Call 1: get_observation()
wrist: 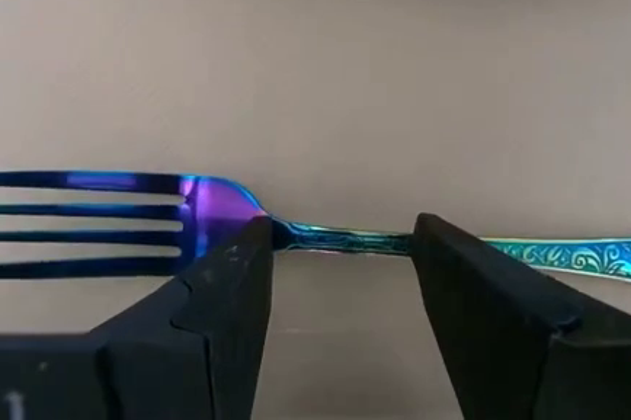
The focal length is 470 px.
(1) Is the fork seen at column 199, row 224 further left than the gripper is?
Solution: Yep
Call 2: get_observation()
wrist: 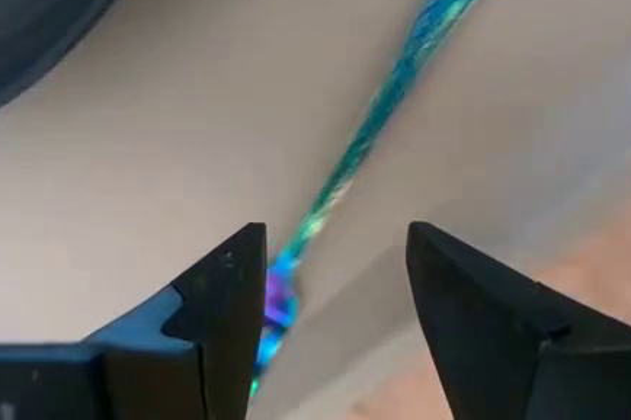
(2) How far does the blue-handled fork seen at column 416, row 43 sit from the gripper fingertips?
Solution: 5.7 centimetres
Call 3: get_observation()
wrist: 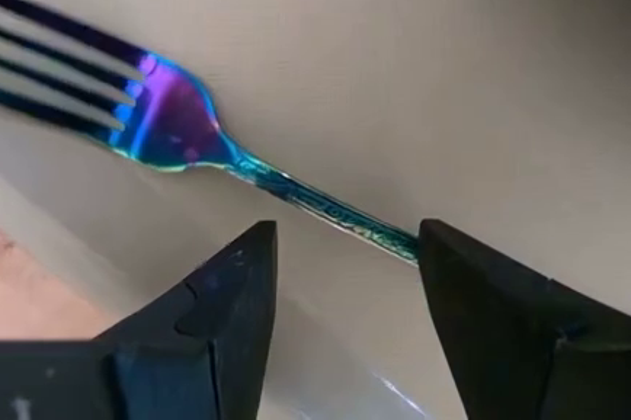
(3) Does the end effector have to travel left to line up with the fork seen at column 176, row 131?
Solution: Yep
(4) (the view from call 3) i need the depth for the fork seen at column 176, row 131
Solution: 11.5 centimetres
